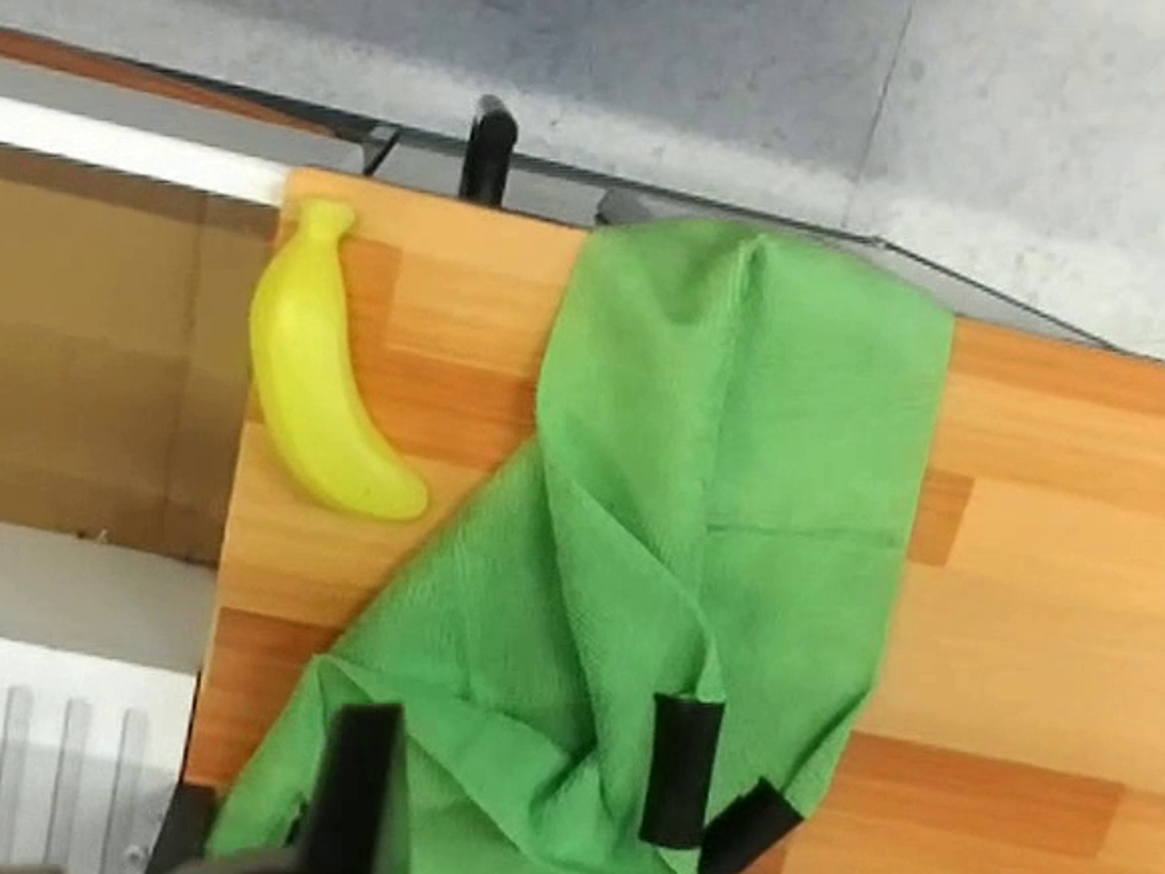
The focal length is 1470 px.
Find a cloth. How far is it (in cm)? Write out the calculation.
Pixel: (748, 412)
Opposite edges: (464, 510), (845, 746)
Apparent span = sqrt((845 - 464)^2 + (746 - 510)^2) = 448 px
True span: about 13.9 cm
Depth = focal length * true span / apparent span = 1470 * 13.9 / 448 = 45.6 cm
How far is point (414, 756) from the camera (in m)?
0.418
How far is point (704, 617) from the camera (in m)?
0.429
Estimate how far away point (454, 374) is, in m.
0.431
